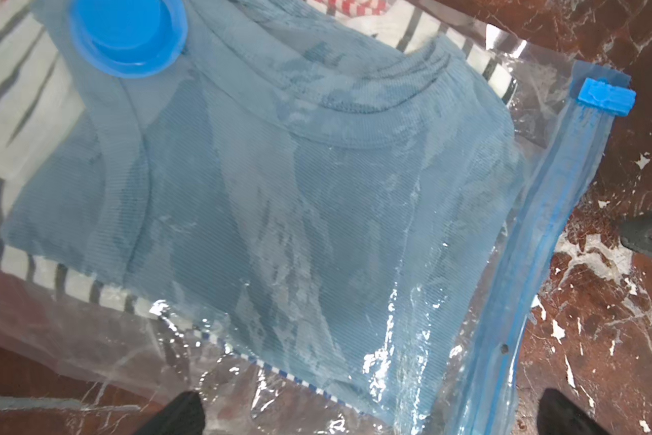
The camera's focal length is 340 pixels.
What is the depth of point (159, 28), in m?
0.161
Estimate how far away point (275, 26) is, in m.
0.195
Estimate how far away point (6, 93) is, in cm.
17.1
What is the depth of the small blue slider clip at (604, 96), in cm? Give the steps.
Actual size ≈ 3.3 cm
Edge pixels: (580, 89), (633, 106)
Size in pixels = sqrt((633 - 580)^2 + (106 - 89)^2) = 56 px
Distance from the camera = focal length * actual size / size in pixels = 340 * 3.3 / 56 = 20.0 cm
